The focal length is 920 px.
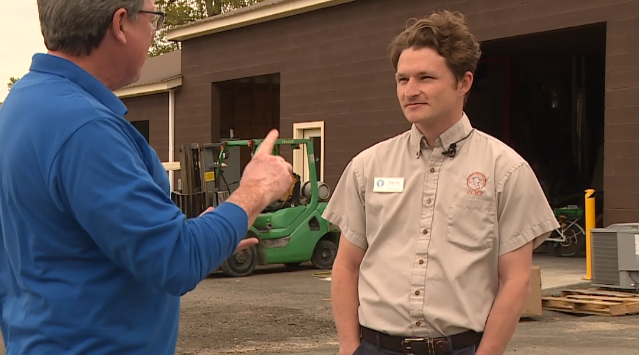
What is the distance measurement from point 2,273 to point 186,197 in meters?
13.6

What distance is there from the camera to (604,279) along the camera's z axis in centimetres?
1207

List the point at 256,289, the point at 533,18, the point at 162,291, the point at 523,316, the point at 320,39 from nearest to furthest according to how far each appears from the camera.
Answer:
the point at 162,291, the point at 523,316, the point at 256,289, the point at 533,18, the point at 320,39

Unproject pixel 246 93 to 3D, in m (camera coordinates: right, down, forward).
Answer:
(-2.03, -2.34, 25.50)

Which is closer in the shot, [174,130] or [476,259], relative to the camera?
[476,259]

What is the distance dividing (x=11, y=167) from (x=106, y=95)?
11.5 inches

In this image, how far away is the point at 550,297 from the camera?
11.1 meters

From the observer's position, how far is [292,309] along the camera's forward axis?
10974mm

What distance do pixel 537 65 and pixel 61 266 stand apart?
66.1 feet

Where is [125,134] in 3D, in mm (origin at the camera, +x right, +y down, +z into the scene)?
(-453, -101, 2133)

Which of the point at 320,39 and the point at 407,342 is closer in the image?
the point at 407,342

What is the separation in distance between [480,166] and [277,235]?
12385 mm

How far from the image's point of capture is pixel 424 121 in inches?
116

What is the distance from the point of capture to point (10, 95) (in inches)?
88.1

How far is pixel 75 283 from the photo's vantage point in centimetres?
208

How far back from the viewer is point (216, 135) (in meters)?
23.8

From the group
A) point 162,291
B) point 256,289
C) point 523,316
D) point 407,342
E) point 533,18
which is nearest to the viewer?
point 162,291

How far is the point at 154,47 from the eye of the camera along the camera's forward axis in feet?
151

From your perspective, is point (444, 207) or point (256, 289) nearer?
point (444, 207)

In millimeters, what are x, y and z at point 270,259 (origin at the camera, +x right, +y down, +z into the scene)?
(-812, 1372, 15279)

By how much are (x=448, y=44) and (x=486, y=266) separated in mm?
716

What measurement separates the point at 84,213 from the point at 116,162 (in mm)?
134

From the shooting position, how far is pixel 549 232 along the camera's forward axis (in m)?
2.77
